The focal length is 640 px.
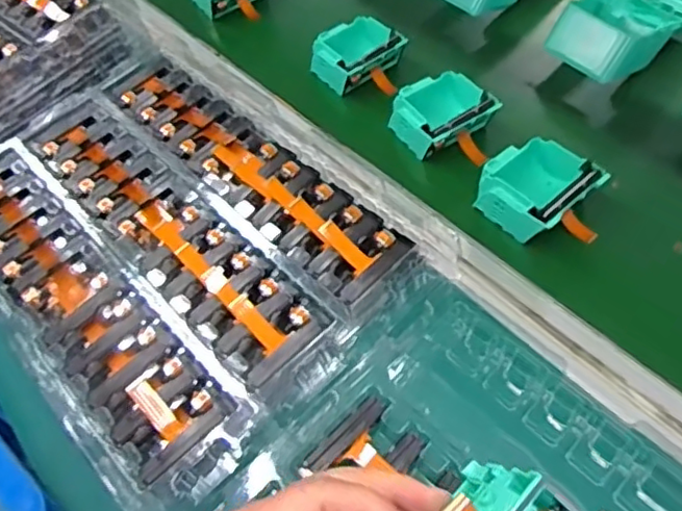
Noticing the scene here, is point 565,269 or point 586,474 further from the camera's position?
point 565,269

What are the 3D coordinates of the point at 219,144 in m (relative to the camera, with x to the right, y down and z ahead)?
(-0.103, -0.095, 0.542)

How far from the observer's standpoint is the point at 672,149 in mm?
538

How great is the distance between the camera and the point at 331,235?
0.465m

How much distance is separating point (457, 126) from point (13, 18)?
449 mm

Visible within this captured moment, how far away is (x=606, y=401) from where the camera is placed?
39.6cm

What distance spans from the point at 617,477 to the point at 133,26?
1.921 feet

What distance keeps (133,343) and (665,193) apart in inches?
17.01

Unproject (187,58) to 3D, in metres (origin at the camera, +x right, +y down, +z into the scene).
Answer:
(-0.149, -0.193, 0.620)

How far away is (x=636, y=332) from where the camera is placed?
52.2cm

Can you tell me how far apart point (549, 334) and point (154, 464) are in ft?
0.883

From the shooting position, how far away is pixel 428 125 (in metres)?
0.536

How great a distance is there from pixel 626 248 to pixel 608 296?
4.2cm

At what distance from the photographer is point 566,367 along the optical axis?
40.9 centimetres

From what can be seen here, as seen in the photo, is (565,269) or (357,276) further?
(565,269)

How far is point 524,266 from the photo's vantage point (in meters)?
0.533

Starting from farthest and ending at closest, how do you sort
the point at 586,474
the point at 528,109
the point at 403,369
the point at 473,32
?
the point at 473,32 > the point at 528,109 > the point at 403,369 > the point at 586,474

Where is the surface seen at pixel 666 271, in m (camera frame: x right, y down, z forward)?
(0.262, 0.012, 0.509)

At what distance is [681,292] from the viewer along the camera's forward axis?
508mm

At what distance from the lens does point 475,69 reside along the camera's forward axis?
633 mm

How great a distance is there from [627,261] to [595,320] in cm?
5.5

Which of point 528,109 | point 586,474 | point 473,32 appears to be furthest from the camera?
point 473,32

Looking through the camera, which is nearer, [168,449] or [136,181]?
[168,449]
